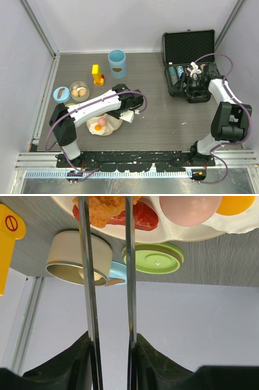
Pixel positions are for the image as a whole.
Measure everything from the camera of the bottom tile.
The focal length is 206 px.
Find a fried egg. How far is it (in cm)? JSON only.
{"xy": [242, 203], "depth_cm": 17.3}
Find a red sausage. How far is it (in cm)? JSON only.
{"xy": [145, 219], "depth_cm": 22.2}
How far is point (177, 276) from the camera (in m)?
0.466
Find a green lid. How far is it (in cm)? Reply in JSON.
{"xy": [154, 257], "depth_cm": 36.7}
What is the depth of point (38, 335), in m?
0.735
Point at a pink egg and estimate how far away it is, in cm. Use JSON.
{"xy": [190, 205], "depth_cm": 15.2}
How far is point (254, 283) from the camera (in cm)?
42.9
